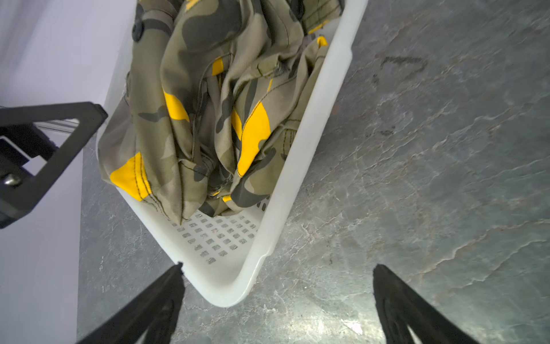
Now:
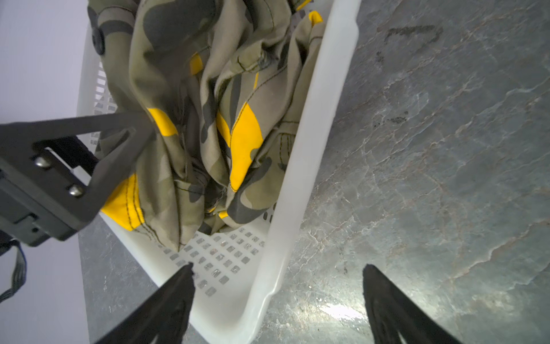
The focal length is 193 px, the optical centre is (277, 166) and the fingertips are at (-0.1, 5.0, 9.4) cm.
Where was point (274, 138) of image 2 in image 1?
[279, 133]
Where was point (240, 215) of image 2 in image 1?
[243, 199]
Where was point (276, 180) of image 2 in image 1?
[277, 169]
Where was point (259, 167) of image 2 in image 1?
[264, 158]
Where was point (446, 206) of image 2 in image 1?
[421, 209]
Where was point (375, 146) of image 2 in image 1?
[365, 153]
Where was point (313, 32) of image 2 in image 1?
[319, 52]
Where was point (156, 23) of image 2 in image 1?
[192, 29]
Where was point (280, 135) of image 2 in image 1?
[284, 131]
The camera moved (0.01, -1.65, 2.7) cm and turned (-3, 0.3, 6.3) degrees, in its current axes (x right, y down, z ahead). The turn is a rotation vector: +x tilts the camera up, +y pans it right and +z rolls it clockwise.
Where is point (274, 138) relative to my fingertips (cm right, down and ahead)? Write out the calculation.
In image 1: (279, 133)
Lens distortion: small
With the camera's turn undone = (279, 133) rotated by (3, -0.3, -6.3) degrees = (274, 123)
Disparity in y = 123 - 138 = -15 px
Pixels from centre = 123 - 166 = -43 px
Depth = (focal length * move down - pixels from centre * move ahead) / disparity = (193 * (-1.65) - (-43) * 2.7) / (-15) = (-318.45 - (-116.1)) / (-15) = -202.35 / (-15) = 13.5 cm
Right of the camera: about -0.2 cm
Down from the camera: about -1.8 cm
Offset = (right, down, depth) - fingertips = (-0.2, -1.8, 13.5) - (-0.1, 5.0, 9.4) = (-0.1, -6.8, 4.1) cm
Would the fingertips close on that exact spot? no
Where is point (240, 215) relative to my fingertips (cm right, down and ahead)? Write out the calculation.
In image 1: (243, 199)
Lens distortion: small
With the camera's turn undone = (243, 199) rotated by (3, -0.3, -6.3) degrees = (245, 192)
Disparity in y = 192 - 215 = -23 px
Pixels from centre = 192 - 166 = 26 px
Depth = (focal length * move down - pixels from centre * move ahead) / disparity = (193 * (-1.65) - 26 * 2.7) / (-23) = (-318.45 - 70.2) / (-23) = -388.65 / (-23) = 16.9 cm
Right of the camera: about -3.2 cm
Down from the camera: about 4.0 cm
Offset = (right, down, depth) - fingertips = (-3.2, 4.0, 16.9) - (-0.1, 5.0, 9.4) = (-3.1, -1.0, 7.5) cm
Would the fingertips close on that exact spot? no
